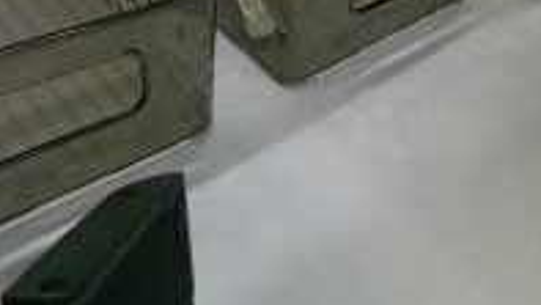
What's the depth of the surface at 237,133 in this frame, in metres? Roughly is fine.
Its depth is about 0.27 m.
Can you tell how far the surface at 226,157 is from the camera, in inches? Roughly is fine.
10 in from the camera.
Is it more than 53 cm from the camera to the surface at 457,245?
No.
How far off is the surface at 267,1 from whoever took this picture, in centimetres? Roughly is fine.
Maybe 27 cm.
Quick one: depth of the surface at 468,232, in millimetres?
The camera is 246 mm from the surface at 468,232.
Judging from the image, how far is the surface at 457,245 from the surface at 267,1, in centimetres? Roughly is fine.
About 14 cm, straight-line.
